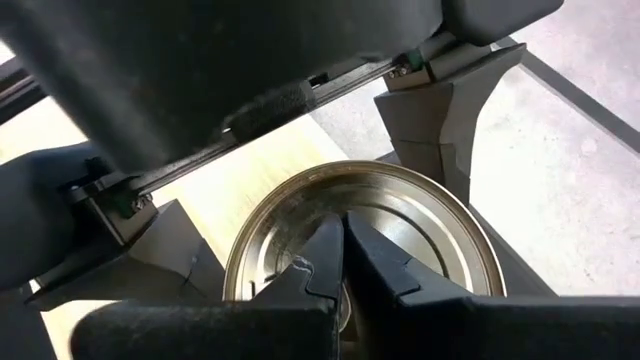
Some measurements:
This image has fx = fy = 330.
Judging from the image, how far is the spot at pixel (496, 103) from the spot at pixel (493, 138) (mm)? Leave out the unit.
153
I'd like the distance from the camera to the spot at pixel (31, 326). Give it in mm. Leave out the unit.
184
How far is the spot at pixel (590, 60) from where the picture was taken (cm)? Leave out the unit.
128.1
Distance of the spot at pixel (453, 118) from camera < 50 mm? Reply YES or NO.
NO
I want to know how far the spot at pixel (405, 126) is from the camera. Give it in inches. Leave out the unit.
4.9
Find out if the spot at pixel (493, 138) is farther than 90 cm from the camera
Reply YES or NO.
YES
